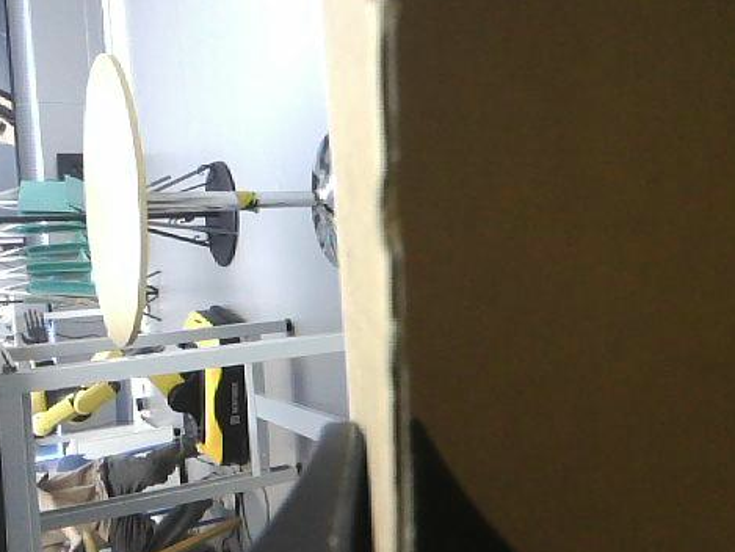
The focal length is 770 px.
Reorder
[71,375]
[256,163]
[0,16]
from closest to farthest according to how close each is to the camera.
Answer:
[71,375], [256,163], [0,16]

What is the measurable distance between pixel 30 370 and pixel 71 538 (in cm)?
182.6

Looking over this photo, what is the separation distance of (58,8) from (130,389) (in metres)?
2.529

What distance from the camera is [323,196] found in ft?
8.322

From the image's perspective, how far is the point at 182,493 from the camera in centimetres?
310.8

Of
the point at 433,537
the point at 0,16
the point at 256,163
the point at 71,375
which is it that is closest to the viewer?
the point at 433,537

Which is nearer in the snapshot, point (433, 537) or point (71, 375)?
point (433, 537)

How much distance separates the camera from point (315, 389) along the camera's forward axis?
266.0 centimetres

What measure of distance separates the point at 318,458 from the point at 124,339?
6.782 feet

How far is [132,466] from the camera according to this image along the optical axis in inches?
139.66

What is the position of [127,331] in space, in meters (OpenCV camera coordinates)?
(-0.622, 0.145, 2.020)

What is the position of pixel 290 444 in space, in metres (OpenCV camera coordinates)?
(-0.288, 0.633, 2.909)

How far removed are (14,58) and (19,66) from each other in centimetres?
6.0

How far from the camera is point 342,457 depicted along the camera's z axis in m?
0.102

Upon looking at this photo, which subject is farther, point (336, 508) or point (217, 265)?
point (217, 265)

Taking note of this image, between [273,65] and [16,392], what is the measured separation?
5.483ft

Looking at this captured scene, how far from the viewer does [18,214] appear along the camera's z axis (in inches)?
130.93

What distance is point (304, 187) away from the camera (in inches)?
106.40

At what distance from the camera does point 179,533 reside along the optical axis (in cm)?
349.2

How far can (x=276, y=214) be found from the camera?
2.939 m

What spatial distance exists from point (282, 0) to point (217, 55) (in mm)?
695

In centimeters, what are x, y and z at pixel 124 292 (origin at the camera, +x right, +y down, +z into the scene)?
(-63.3, 4.3, 202.8)
